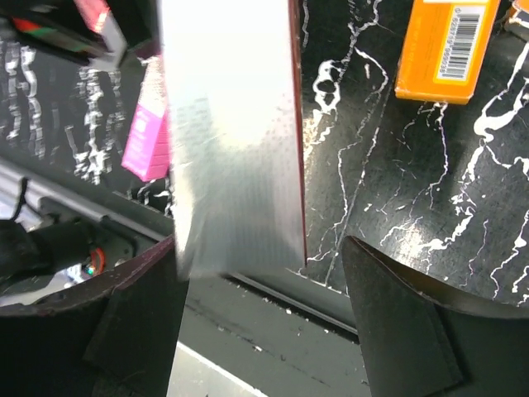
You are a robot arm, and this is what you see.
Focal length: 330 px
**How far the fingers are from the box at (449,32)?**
0.180 m.

